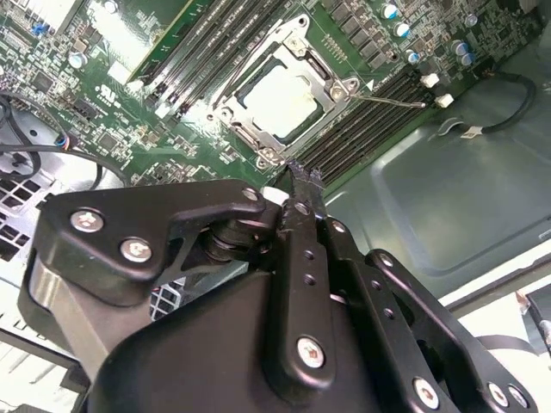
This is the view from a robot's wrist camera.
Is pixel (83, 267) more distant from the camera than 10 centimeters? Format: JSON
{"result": false}
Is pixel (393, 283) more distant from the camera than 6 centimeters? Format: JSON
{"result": true}
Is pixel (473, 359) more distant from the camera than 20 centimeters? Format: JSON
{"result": false}
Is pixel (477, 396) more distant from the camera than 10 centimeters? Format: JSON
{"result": false}
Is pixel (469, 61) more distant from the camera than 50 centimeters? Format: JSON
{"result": false}
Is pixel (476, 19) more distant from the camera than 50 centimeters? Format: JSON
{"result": false}
